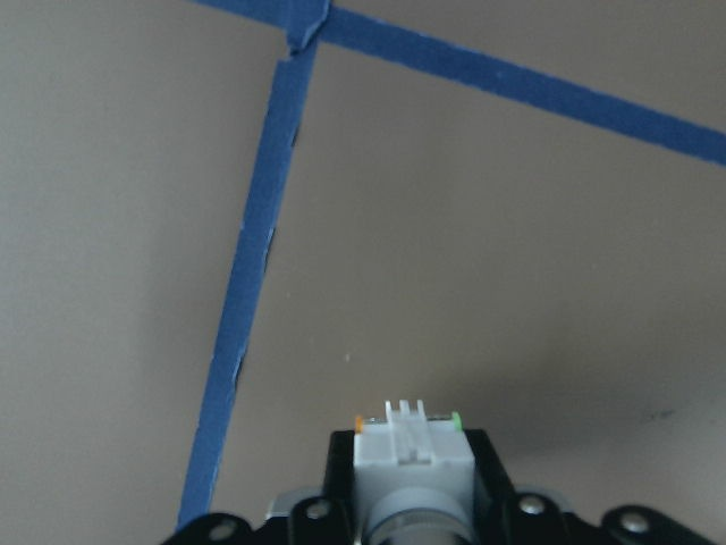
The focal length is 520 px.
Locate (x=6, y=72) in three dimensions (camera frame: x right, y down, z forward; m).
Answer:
(-0.122, -0.066, 0.174)

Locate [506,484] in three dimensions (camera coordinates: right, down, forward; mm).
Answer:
(32, 51, 124)

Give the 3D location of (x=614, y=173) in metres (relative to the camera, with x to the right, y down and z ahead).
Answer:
(0.091, -0.036, 0.196)

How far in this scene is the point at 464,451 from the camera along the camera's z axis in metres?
0.131

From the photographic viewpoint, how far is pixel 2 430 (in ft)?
0.672

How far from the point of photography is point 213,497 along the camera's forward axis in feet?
0.712

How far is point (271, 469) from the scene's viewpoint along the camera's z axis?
0.215m

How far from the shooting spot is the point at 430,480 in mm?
123

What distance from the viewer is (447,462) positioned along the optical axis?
0.408 feet

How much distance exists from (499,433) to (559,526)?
0.114m

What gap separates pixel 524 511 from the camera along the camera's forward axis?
11.1 cm

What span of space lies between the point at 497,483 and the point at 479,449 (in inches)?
0.69

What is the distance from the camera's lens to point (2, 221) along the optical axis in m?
0.186

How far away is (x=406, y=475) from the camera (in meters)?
0.121
